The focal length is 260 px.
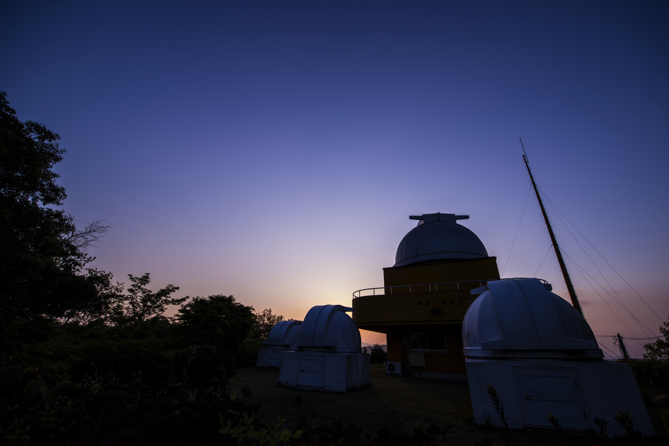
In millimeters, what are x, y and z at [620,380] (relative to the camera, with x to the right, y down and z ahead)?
(7389, 4061, 6688)

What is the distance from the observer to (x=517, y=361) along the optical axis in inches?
293

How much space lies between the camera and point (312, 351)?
41.7 ft

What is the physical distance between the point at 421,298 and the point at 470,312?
7272mm

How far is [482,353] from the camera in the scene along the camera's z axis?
26.5 ft

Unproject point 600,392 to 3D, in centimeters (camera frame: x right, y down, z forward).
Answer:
(688, 439, 670)

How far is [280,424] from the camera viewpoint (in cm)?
303

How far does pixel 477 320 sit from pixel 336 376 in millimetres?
6852

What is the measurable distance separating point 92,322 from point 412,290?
2381 cm

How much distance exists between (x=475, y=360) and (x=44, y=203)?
20.9 metres

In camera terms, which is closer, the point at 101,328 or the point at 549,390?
the point at 549,390

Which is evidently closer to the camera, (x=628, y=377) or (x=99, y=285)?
(x=628, y=377)

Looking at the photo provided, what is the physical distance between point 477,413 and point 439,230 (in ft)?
54.5

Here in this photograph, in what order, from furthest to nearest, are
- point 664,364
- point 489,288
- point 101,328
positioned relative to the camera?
point 101,328 → point 664,364 → point 489,288

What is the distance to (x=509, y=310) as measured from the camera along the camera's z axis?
809 cm

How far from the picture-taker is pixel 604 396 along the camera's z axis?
6.67 m

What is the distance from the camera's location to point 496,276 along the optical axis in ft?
56.9

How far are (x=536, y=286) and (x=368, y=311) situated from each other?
1078 cm

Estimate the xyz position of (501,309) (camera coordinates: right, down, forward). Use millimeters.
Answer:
(5296, 2736, 8227)

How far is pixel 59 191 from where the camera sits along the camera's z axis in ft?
45.8

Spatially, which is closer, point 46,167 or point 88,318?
point 46,167

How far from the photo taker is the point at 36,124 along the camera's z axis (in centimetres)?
1284

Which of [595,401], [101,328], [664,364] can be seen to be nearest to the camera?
[595,401]
